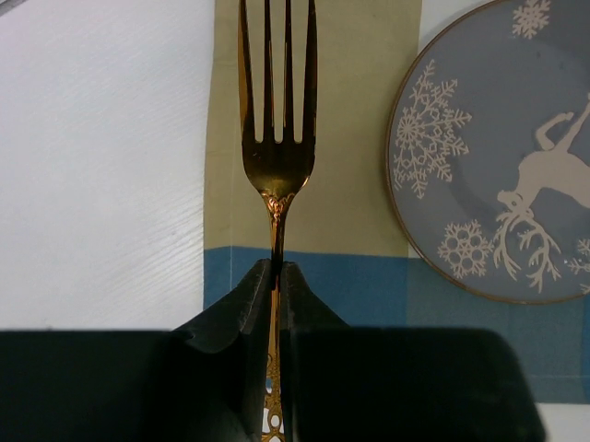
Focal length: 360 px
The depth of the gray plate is 25.8 cm.
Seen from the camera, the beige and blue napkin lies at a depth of 27.0 cm.
